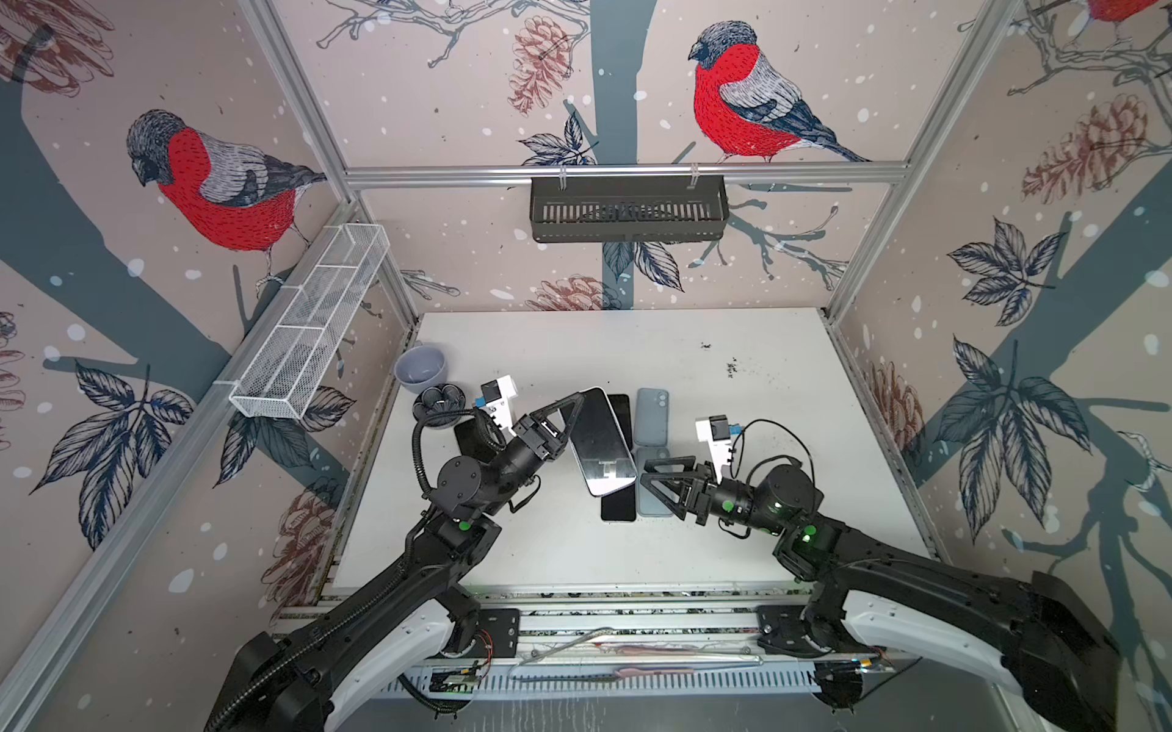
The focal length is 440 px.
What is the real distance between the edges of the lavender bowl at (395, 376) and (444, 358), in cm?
11.8
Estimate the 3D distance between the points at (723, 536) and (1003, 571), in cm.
45.2
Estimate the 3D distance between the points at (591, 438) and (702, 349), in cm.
62.2
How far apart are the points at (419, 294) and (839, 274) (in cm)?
115.6
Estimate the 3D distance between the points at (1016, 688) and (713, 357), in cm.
78.0
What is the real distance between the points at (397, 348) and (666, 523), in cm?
86.8
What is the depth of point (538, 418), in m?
0.629
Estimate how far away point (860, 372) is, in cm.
117.7
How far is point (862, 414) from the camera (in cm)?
104.4
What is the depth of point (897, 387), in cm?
101.1
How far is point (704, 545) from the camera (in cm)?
84.3
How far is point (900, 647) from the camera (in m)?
0.580
